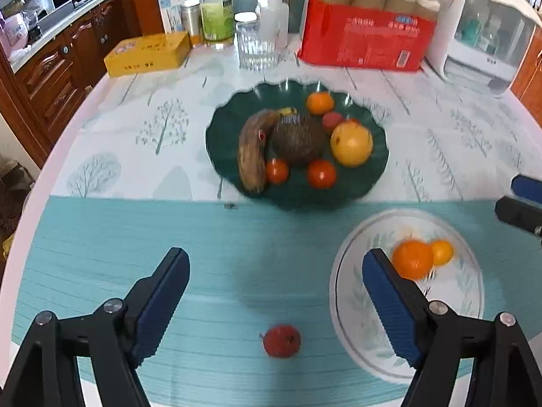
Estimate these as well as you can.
- Suppose a gap were cut just big enough for the dark avocado to drop through. Could the dark red fruit at pixel (282, 340) be dropped through it?
= yes
- Measuring distance in pixels from the image's bottom edge, which of the dark avocado or the dark red fruit at pixel (282, 340) is farther?
= the dark avocado
- If someone assumed the dark red fruit at pixel (282, 340) was exactly as large as the dark avocado, would they overestimate or underestimate the size of the dark red fruit at pixel (282, 340)?
= overestimate
- If an editor dragged the two together until they overlapped, respecting occlusion by depth, which of the dark avocado or the dark red fruit at pixel (282, 340) would get covered?
= the dark avocado
